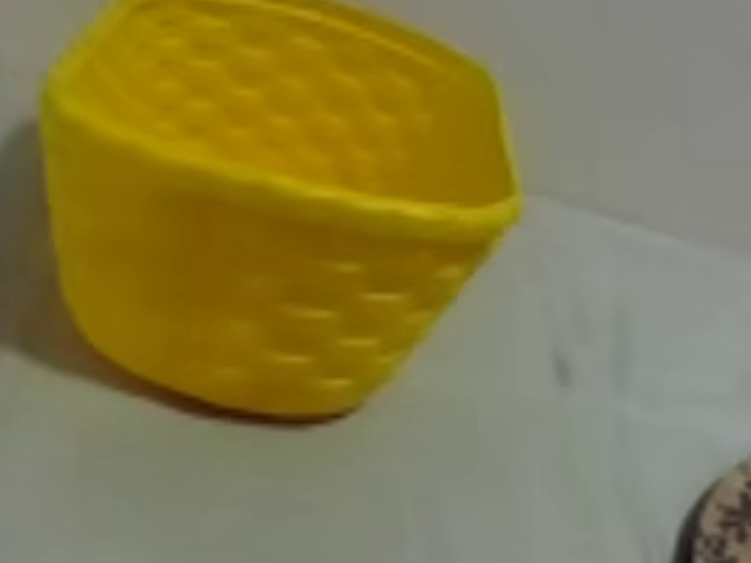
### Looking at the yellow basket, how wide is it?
6.8 in

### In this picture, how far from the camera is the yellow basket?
14.7 in

